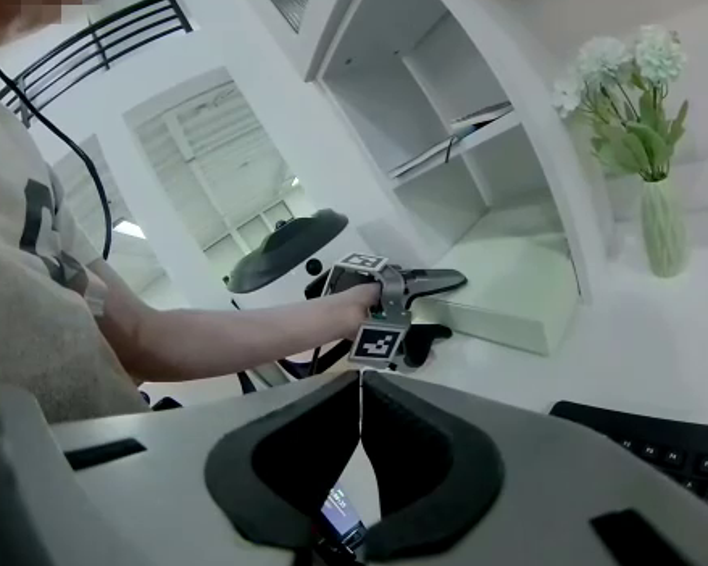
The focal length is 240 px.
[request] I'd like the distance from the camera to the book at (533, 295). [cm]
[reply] 25.1 centimeters
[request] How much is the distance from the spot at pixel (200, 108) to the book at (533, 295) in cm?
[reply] 281.5 centimeters
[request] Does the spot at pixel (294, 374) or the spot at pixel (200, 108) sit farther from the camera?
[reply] The spot at pixel (200, 108)
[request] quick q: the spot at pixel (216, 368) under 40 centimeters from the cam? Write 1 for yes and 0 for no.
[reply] 1
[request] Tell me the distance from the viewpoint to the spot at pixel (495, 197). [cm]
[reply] 49.9 centimeters
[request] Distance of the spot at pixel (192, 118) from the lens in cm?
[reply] 181.4 centimeters
